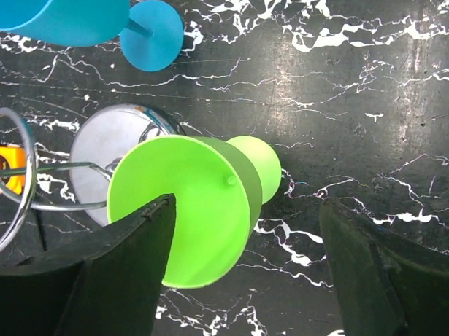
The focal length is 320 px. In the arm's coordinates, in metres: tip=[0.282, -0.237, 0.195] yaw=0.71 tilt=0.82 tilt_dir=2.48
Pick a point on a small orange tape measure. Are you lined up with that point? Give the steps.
Small orange tape measure: at (6, 157)
Spot straight below the gripper: (252, 196)
Offset right in the image ≈ -0.328 m
Offset up in the image ≈ 0.009 m
Image right, in the arm's axes = (cos(yaw), sin(yaw)) = (cos(0.71), sin(0.71)) = (0.758, 0.652)
Image up, in the arm's axes = (-sin(yaw), cos(yaw)) = (-0.652, 0.758)
Move = offset right × image right + offset up × image up = -0.328 × (0.758, 0.652) + 0.009 × (-0.652, 0.758) = (-0.254, -0.207) m
Goal = tip + move = (0.282, -0.237) + (-0.254, -0.207) = (0.028, -0.444) m
Length of the move = √((-0.254)² + (-0.207)²) = 0.328 m
Lined up (within 0.02 m)? 0.328 ≥ 0.02, so no
